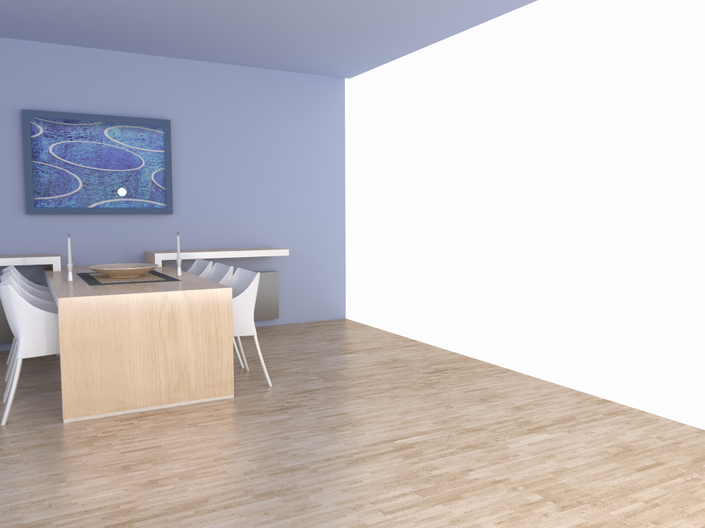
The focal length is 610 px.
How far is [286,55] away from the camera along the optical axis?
5.80 meters

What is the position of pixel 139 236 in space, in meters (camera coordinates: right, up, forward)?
(-2.04, 0.26, 5.84)

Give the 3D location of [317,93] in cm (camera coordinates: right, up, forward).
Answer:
(-38, 186, 663)

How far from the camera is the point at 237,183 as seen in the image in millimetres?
6266

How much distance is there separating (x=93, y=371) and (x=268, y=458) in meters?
1.27

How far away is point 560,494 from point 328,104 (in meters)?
5.07

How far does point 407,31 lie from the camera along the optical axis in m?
5.07

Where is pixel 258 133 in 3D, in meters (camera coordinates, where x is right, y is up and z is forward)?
(-0.98, 1.36, 6.34)

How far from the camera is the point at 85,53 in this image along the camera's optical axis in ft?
18.1

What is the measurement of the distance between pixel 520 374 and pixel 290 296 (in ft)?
9.51

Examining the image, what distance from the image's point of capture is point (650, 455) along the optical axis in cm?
298

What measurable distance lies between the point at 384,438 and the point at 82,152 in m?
3.95

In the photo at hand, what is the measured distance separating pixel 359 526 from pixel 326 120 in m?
5.10

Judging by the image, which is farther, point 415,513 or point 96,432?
point 96,432

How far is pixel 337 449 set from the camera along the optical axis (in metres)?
3.06

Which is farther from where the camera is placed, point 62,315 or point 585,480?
point 62,315

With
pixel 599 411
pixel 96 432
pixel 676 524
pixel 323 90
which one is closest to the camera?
pixel 676 524

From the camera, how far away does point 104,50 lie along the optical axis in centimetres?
558

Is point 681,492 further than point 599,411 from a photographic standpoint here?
No

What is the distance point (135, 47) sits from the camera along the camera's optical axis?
5.50m

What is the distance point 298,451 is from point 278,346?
8.11ft

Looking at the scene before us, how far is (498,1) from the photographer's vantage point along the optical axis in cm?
436

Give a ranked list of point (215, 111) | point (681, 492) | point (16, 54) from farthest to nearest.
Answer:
point (215, 111), point (16, 54), point (681, 492)
